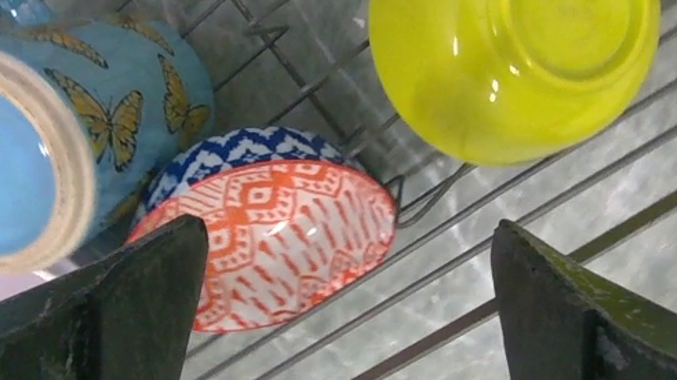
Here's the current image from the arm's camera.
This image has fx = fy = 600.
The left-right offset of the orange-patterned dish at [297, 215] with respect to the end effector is 2 centimetres to the left.
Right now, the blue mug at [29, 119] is 11 centimetres from the gripper tips.
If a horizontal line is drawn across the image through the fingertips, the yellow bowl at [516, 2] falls above it.
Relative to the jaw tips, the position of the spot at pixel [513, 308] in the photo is lower.
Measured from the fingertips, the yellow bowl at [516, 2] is 10 centimetres away.
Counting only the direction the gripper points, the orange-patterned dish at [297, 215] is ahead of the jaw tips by 5 centimetres.
